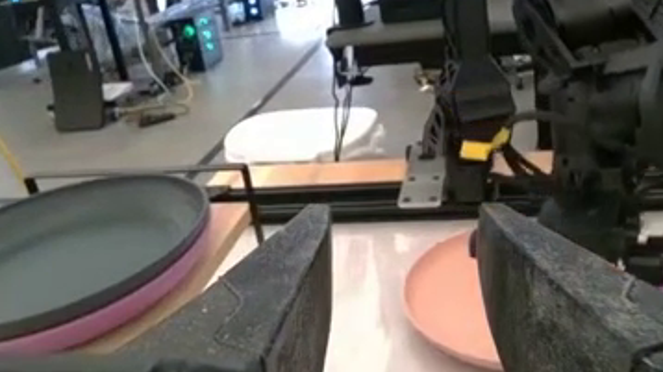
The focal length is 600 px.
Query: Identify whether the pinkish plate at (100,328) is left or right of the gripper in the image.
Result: left
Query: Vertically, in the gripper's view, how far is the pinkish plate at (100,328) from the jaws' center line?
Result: 15.2 centimetres down
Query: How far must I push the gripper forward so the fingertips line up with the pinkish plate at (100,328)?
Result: 17.2 centimetres
